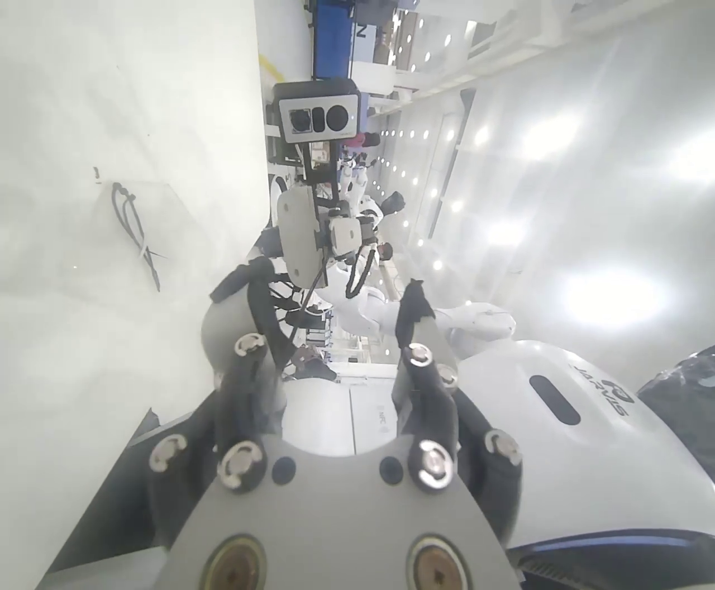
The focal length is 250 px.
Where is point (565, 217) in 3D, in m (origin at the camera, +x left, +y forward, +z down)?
(-3.269, 3.687, -1.114)

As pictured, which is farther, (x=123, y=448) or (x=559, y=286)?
(x=559, y=286)

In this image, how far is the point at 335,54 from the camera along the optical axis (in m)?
4.14

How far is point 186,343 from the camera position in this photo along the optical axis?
1.049 feet

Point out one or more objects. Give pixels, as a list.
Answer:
- clear plastic bag (166, 234)

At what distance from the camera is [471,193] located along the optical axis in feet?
16.03

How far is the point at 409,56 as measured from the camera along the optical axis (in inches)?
203.37

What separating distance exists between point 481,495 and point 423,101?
7.55 m

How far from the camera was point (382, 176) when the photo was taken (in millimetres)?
6482

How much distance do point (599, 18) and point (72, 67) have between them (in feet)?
19.05

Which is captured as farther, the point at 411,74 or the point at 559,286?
the point at 411,74

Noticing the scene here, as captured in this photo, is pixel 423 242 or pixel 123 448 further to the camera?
pixel 423 242

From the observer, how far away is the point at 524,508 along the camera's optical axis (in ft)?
0.89

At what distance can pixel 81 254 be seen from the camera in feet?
0.59

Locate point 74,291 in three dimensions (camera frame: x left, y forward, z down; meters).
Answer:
(0.191, 0.176, -0.001)

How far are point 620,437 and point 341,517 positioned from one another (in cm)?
39.4

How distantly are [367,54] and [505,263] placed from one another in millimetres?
4492

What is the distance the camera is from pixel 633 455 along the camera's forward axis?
0.869 ft
